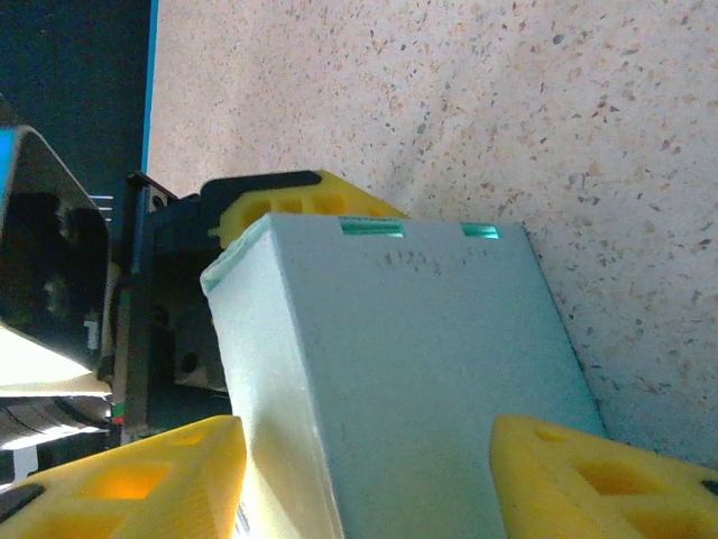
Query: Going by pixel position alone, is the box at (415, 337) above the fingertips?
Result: yes
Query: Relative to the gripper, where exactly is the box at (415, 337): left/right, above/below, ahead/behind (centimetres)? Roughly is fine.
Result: 1 to the right, then 1 up, then 2 forward
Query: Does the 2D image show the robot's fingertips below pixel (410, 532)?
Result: no
